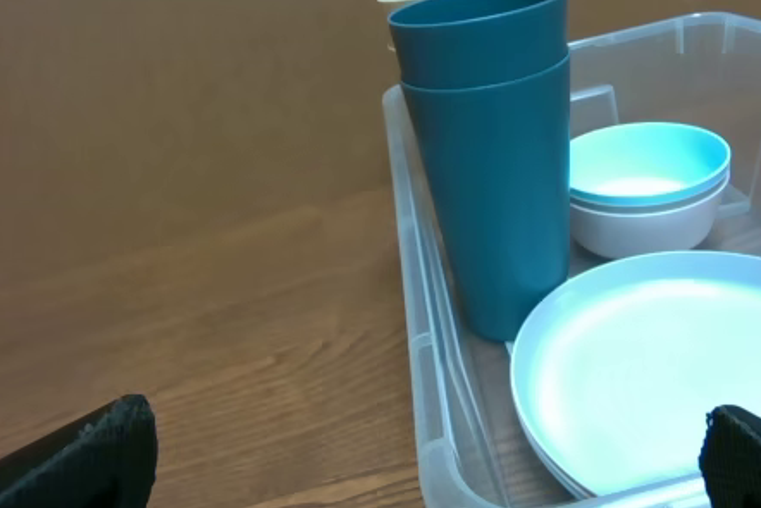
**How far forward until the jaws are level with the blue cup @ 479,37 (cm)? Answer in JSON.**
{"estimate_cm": 18.4}

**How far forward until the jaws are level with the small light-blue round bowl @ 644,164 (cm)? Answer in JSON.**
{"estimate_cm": 34.4}

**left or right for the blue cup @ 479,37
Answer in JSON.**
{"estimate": "right"}

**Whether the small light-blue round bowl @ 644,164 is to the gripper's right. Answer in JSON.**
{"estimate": true}

